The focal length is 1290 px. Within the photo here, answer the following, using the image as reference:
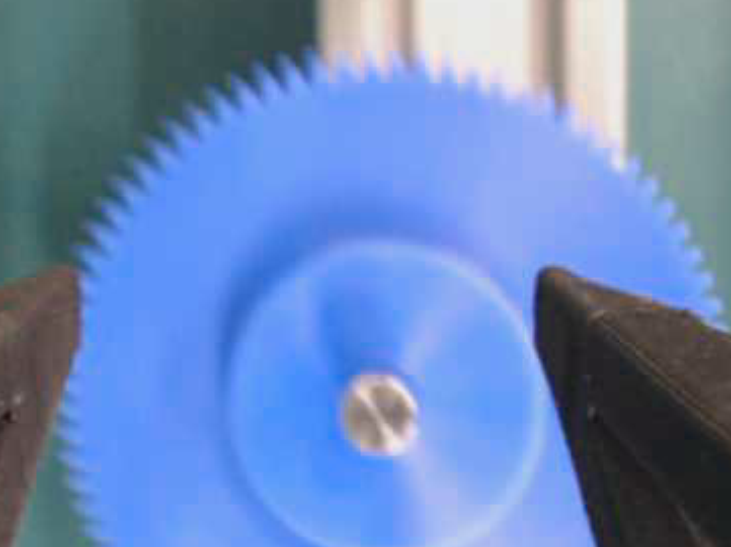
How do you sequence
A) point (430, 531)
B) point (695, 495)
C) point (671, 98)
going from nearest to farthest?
point (695, 495)
point (430, 531)
point (671, 98)

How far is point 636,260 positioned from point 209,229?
0.202 ft

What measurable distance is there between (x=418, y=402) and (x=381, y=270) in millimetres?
19

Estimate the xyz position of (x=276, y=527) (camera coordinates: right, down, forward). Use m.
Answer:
(-0.013, 0.037, 0.188)

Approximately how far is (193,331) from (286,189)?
25 millimetres

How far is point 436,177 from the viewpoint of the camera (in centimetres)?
18.4

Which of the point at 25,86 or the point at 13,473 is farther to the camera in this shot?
the point at 25,86

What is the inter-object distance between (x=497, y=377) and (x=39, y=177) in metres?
0.122

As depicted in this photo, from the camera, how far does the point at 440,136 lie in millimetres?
185

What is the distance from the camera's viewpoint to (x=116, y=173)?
0.844 ft

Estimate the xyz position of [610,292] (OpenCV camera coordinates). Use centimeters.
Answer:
(2.8, 0.2, 14.7)

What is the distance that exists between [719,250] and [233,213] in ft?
0.356

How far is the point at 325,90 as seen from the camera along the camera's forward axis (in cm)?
18.7

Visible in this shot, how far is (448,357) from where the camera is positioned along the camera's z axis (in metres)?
0.177

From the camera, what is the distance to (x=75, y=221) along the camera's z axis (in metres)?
0.257

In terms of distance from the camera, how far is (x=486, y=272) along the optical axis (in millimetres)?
183

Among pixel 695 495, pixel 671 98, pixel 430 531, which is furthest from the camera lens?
pixel 671 98

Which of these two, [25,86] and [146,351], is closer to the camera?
[146,351]

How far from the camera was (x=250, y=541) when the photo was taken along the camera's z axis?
190 millimetres

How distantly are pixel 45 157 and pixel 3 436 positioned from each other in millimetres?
129

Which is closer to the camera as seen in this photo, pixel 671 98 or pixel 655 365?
pixel 655 365

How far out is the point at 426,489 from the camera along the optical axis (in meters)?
0.178

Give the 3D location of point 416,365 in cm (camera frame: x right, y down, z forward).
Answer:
(0.7, 1.3, 17.7)
